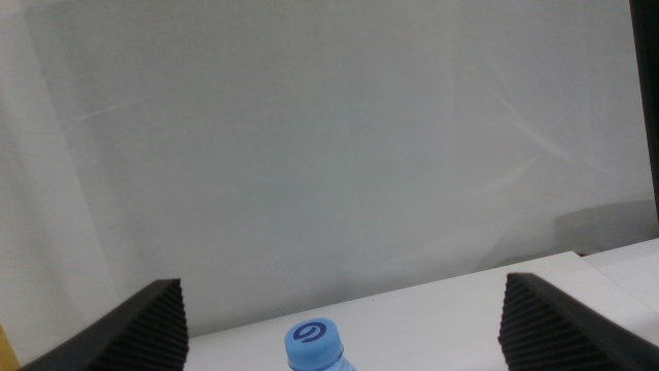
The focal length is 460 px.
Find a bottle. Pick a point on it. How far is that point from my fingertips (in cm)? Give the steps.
Where the fingertips would meet: pixel (351, 313), depth ≈ 11.9 cm
Bottle: pixel (310, 334), depth ≈ 27.3 cm
Ahead = object depth - fingertip depth = 27.3 - 11.9 = 15.4 cm
Right of the fingertips ≈ -1.4 cm
Down from the fingertips ≈ 5.4 cm
Straight-line distance = sqrt(ahead^2 + right^2 + down^2) = sqrt(15.4^2 + (-1.4)^2 + 5.4^2) = 16.4 cm
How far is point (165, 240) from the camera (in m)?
0.595
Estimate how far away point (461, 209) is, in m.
0.615
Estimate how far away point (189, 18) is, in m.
0.527
